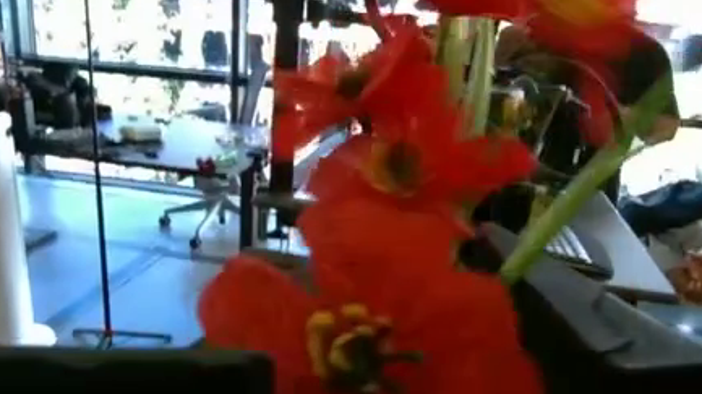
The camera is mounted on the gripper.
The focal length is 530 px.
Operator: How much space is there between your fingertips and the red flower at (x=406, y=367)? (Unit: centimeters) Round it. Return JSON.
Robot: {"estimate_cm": 4}
